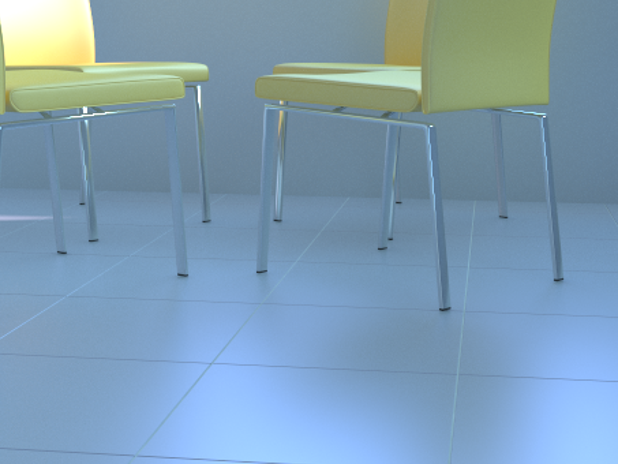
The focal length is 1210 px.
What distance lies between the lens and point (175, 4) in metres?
3.42

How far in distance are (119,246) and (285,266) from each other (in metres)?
0.43

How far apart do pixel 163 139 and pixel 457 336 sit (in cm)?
177

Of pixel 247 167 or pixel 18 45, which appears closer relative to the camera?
pixel 18 45

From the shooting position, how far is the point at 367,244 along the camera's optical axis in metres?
2.69

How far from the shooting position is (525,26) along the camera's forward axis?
2175 mm

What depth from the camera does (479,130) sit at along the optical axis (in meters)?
3.35

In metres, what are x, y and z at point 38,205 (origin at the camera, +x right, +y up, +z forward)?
(-0.72, 0.07, 3.25)

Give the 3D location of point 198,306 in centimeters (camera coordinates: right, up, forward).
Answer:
(-19, -13, 209)

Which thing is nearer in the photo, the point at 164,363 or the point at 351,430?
the point at 351,430

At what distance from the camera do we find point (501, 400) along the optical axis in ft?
5.14

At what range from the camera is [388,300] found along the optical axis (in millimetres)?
2140

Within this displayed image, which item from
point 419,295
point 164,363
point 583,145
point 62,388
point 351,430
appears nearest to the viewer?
point 351,430

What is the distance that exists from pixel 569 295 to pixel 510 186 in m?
1.20

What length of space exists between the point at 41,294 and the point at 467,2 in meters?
0.90

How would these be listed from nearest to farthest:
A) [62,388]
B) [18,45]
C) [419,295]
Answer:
[62,388], [419,295], [18,45]

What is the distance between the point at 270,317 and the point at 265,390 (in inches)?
16.4

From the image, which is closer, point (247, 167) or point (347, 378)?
point (347, 378)

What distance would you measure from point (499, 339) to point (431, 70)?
47 cm

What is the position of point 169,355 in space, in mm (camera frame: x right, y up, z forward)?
(-205, -182, 1777)

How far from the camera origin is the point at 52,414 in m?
1.50

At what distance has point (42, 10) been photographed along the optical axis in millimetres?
3032

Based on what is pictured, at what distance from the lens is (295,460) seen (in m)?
1.34
